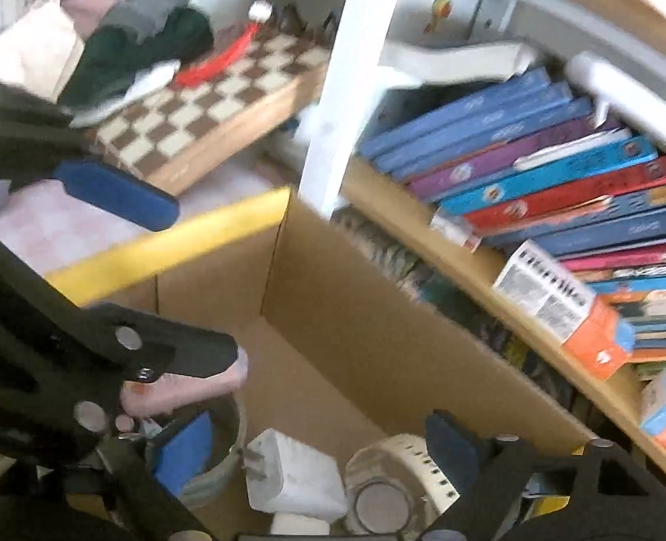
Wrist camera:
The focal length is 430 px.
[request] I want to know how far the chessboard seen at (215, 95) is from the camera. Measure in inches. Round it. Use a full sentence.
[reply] The chessboard seen at (215, 95) appears at a camera distance of 17in.
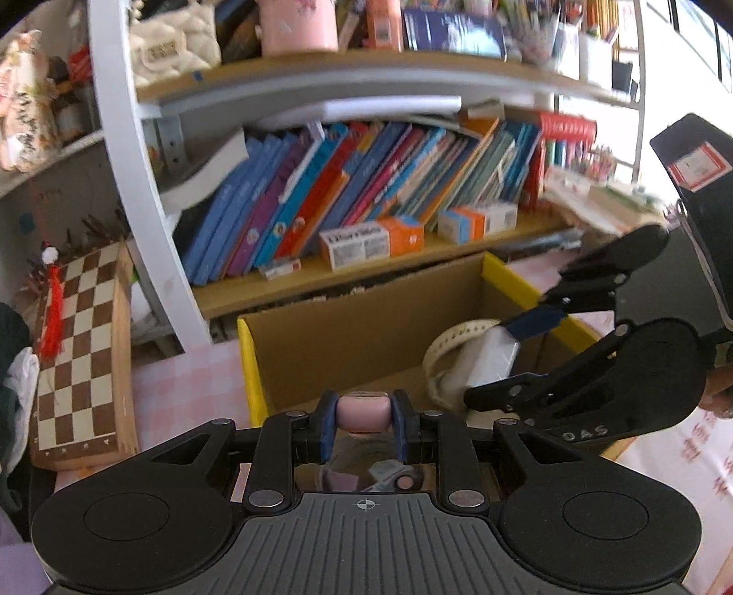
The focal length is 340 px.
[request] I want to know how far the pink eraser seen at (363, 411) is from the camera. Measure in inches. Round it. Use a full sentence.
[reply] The pink eraser seen at (363, 411) appears at a camera distance of 5in.
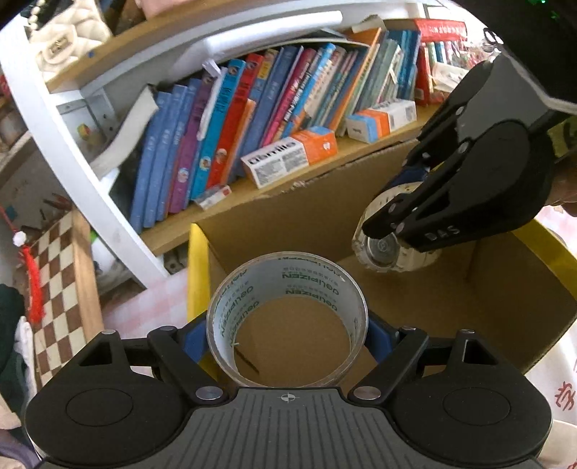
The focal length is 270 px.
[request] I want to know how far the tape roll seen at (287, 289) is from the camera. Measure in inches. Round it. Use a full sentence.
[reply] The tape roll seen at (287, 289) appears at a camera distance of 6in.
